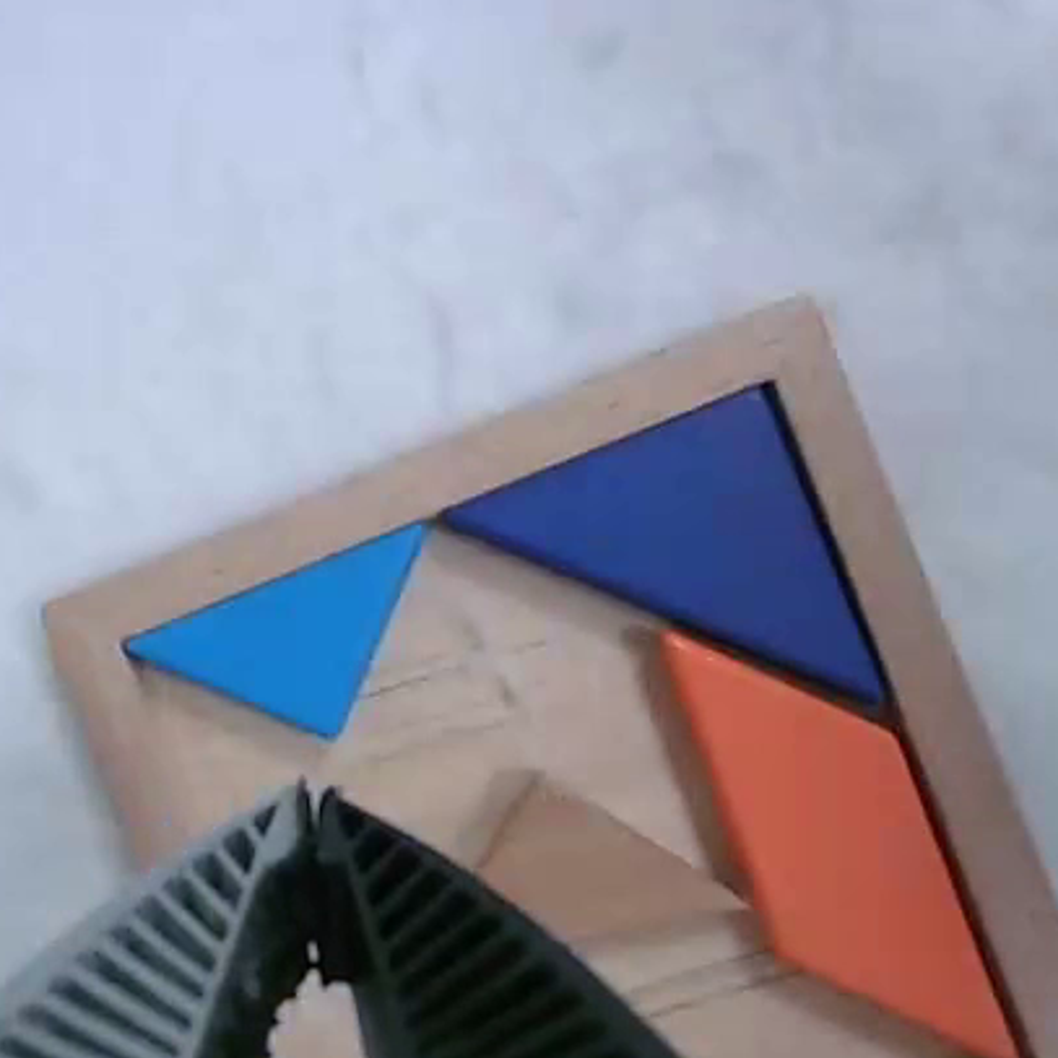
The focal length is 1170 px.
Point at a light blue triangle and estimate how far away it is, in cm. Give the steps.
Position in the image: (289, 632)
Edges: (272, 582), (334, 733)
Size in the image = √((334 − 272)² + (733 − 582)²) = 163 px
Real size ≈ 2.3 cm
Distance from the camera = focal length × real size / size in the image = 1170 × 2.3 / 163 = 16.5 cm
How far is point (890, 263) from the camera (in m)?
0.167
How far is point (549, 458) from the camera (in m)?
0.163
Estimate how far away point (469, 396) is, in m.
0.173
